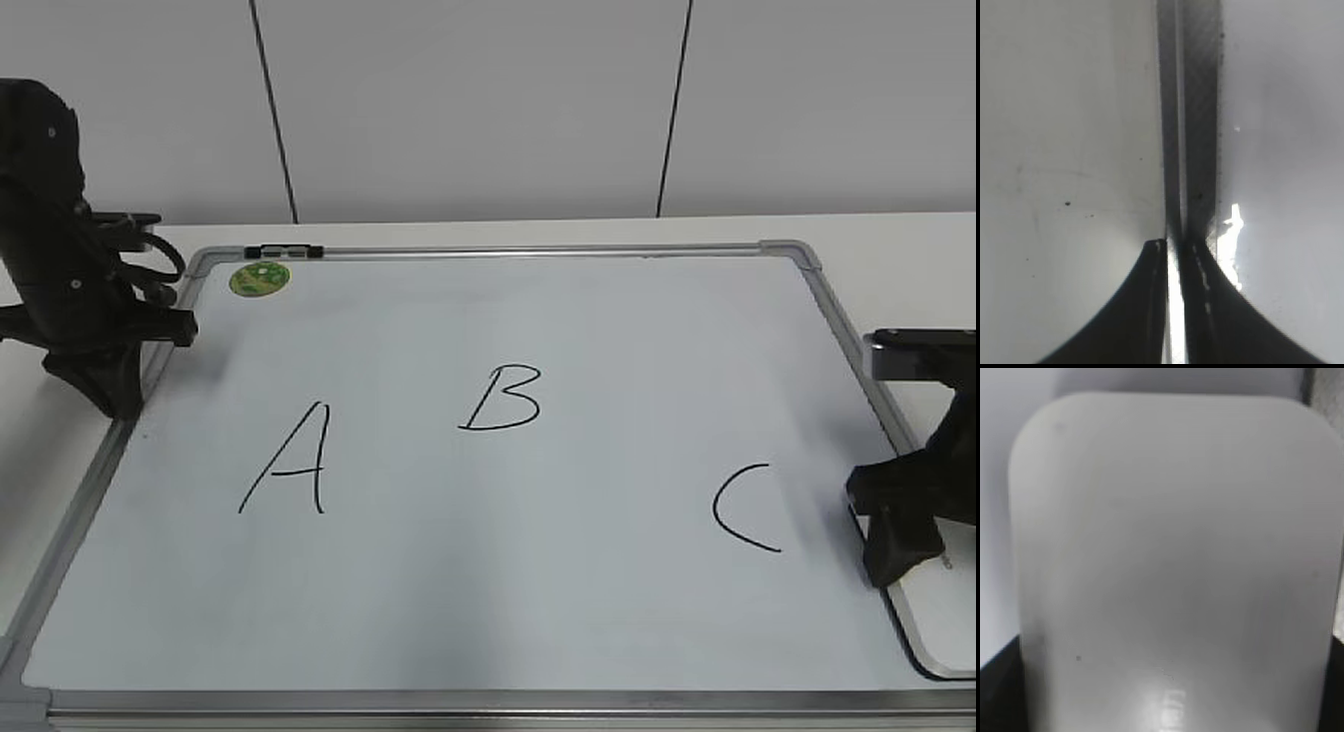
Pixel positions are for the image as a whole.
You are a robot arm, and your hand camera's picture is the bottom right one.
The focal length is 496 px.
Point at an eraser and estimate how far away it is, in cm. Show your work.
Position in the image: (1175, 594)
Edges: (1020, 605), (1334, 605)
Apparent span = 1334 - 1020 = 314 px
Real span ≈ 5.9 cm
Depth = focal length × real span / apparent span = 496 × 5.9 / 314 = 9.3 cm
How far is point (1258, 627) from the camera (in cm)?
9.4
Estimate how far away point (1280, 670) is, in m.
0.096
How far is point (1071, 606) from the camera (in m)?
0.093
